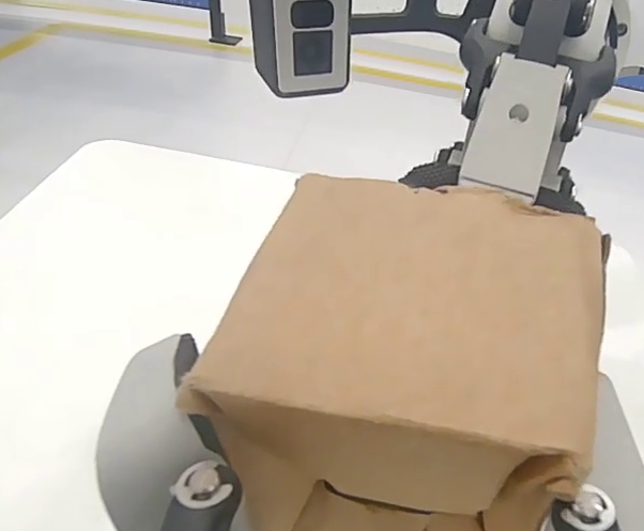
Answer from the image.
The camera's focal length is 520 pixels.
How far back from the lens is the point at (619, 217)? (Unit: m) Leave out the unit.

1.96

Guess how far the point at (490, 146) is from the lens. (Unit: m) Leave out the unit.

0.15

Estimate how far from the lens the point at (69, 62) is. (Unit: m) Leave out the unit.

2.62

